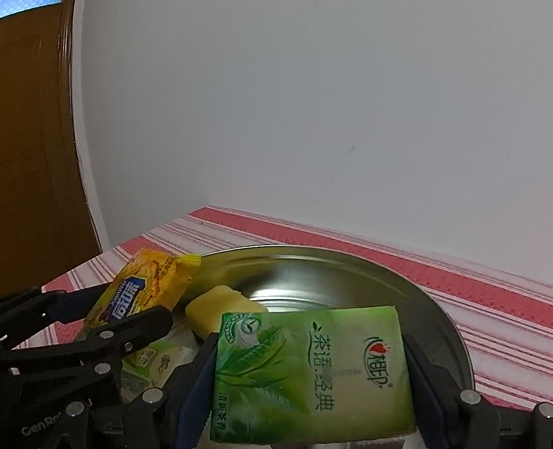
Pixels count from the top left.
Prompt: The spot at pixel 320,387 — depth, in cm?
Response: 8.8 centimeters

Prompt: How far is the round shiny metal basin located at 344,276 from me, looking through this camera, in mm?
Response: 249 millimeters

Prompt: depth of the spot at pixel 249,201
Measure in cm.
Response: 56.1 centimeters

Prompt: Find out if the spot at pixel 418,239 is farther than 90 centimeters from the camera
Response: No

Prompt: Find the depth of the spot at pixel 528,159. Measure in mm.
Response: 237 millimeters

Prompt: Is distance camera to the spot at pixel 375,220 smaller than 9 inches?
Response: No

